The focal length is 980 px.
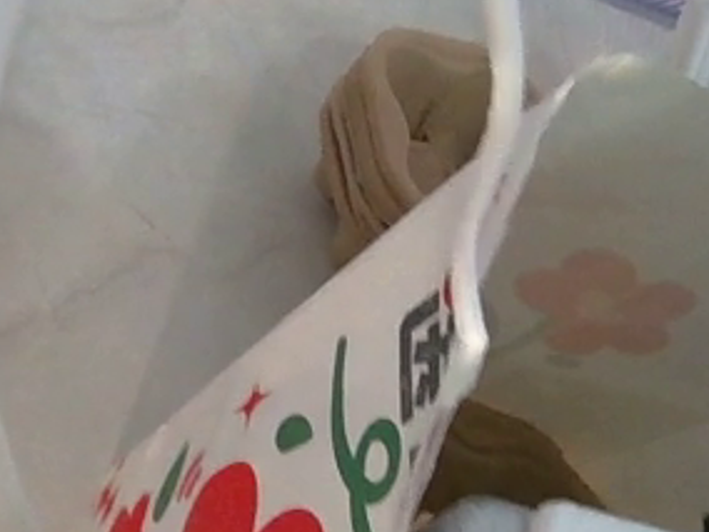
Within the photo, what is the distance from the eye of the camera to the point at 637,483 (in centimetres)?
29.1

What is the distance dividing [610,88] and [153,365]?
0.263 meters

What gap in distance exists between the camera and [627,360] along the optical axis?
26.5 centimetres

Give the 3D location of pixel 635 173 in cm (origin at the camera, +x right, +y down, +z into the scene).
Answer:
(5.5, -1.8, 20.5)

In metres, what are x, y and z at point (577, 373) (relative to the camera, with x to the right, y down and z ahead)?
(0.060, 0.030, 0.275)

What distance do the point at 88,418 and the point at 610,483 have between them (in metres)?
0.194

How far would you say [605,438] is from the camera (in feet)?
0.968

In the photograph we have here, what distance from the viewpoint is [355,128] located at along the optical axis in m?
0.428

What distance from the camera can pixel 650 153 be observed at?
7.81 inches

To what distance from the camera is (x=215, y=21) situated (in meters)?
0.511

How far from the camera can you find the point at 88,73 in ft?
1.474

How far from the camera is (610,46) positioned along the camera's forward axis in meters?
0.715

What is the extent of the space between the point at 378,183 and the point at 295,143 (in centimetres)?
10.0

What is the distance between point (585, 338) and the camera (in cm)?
26.1

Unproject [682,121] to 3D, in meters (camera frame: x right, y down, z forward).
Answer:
(0.059, -0.026, 0.189)

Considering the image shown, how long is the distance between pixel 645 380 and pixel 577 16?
19.39 inches

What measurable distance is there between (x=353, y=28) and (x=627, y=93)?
40.3 centimetres

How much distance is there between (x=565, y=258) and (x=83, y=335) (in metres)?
0.221
